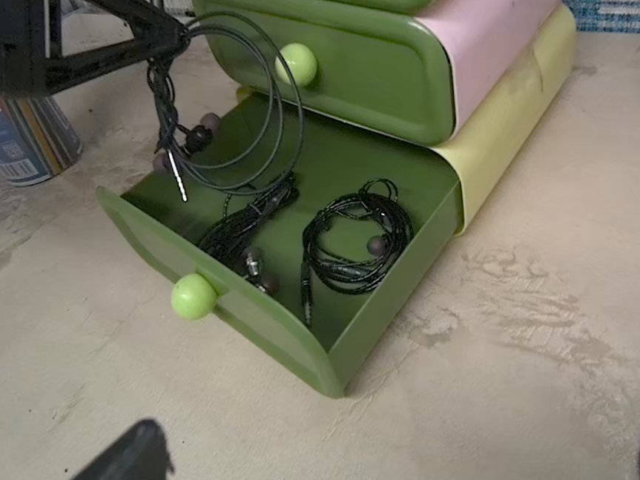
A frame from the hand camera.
### the spot at pixel (57,79) or the spot at pixel (167,111) nearer to camera
spot at pixel (57,79)

### Between the spot at pixel (178,440) and the spot at pixel (87,349), how far is it? Measure in centimeters. Leave out the unit.
9.8

### What distance separates the spot at pixel (622,13) from the camera? Measure in centimeters. Leave out the unit.
46.0

### What's the distance from my viewpoint to the spot at pixel (87,349)? Measure in centimeters. Leave out the unit.
35.7

### In this picture, how far from the camera is the spot at pixel (471,373)? Measure in centimeters. Leave out the unit.
27.3

### Please tell me whether the spot at pixel (178,440) or the spot at pixel (556,154) is farther from the camera.
spot at pixel (556,154)

### How far is the spot at pixel (622,13) located from the spot at pixel (471,373)? Measure in centimeters. Leave out the unit.
41.7

